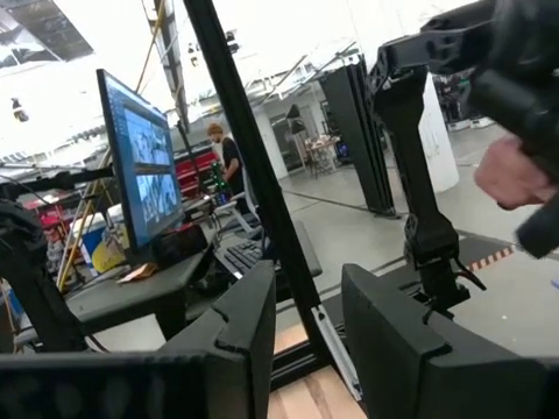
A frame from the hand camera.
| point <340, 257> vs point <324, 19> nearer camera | Point <340, 257> |
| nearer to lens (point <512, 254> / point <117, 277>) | Point <117, 277> |
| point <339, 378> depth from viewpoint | 0.6 m |
